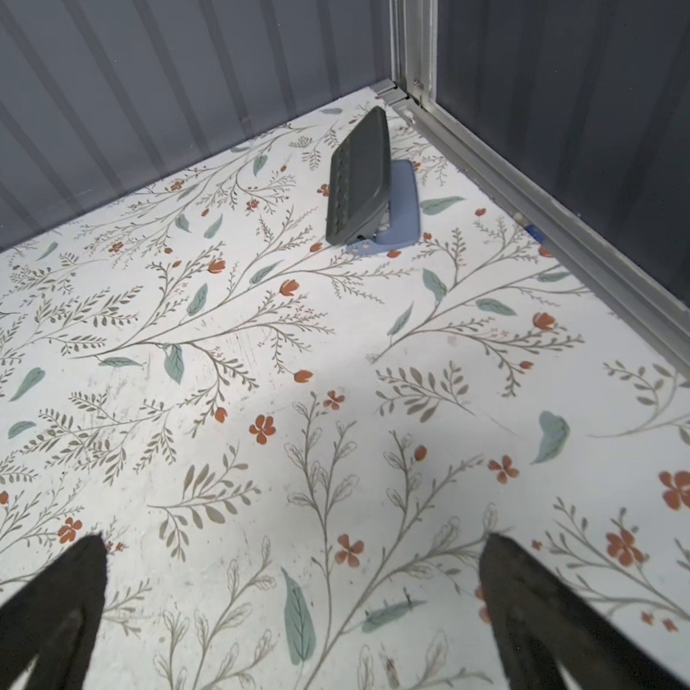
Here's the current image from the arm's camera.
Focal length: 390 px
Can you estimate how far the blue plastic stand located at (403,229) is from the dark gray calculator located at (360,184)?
1.8 in.
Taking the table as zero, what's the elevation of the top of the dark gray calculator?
2.0 in.
